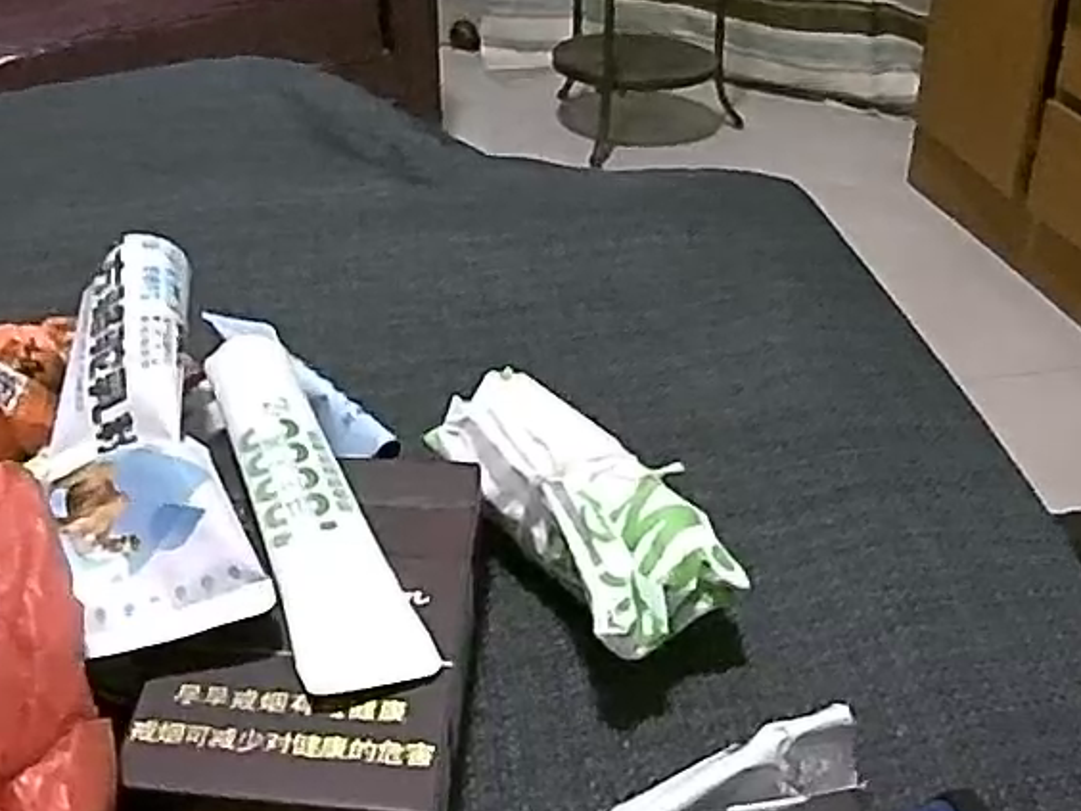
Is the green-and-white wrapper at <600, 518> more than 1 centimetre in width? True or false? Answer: true
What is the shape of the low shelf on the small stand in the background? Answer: Round and flat.
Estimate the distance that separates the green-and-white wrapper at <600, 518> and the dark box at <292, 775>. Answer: about 7.3 centimetres
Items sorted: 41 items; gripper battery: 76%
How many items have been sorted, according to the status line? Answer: A total of 41 items have been sorted.
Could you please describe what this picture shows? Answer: The picture shows several packaged items and a box with Chinese text lying on a dark fabric surface, with a small stand and wooden furniture in the background.
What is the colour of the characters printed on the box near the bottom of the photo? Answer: The characters printed on the box are gold.
